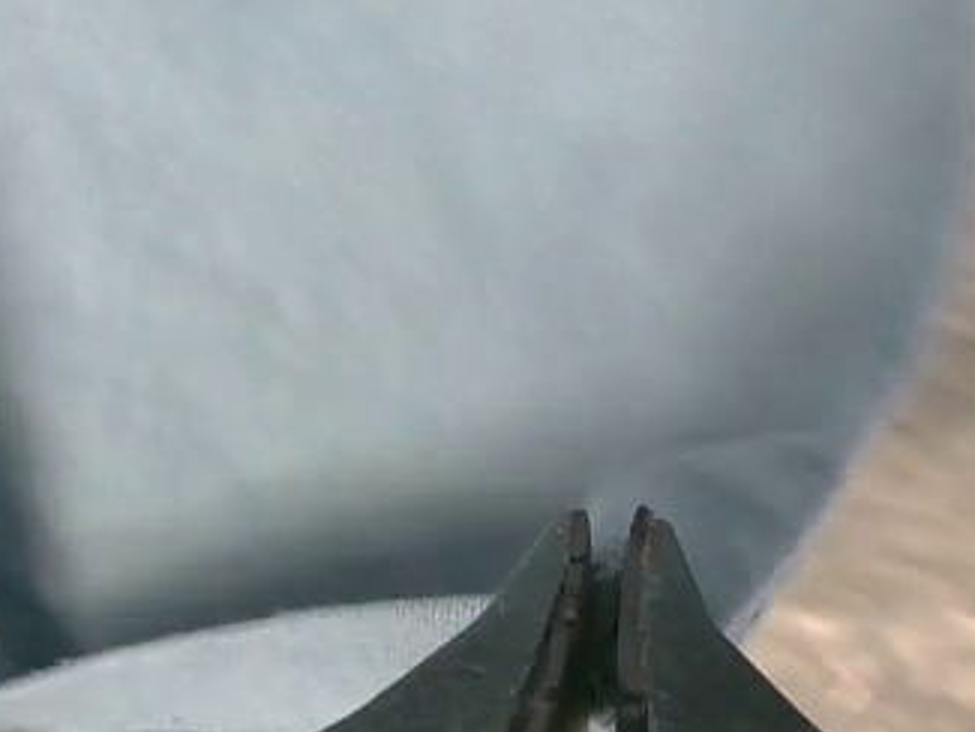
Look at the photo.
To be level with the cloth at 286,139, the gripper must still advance 70 mm.
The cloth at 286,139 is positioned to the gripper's left.
